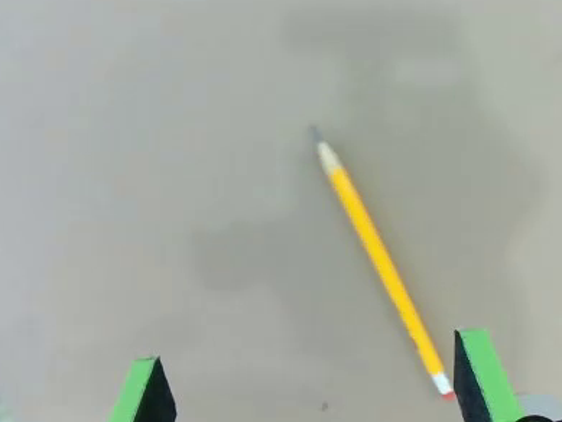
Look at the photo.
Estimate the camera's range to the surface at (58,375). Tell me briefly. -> It's roughly 32.4 centimeters from the lens.
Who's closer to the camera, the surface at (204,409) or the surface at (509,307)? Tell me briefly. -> The surface at (509,307) is nearer.
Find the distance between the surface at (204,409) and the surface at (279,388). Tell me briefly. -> Straight line: 5.2 centimeters.
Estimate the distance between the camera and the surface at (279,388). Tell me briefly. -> Its depth is about 28.8 centimeters.
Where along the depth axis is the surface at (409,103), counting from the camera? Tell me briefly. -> It's about 24.3 centimeters away.
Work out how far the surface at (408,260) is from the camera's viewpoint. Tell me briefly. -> 25.8 centimeters, roughly.
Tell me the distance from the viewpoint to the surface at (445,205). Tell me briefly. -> It's 24.9 centimeters away.
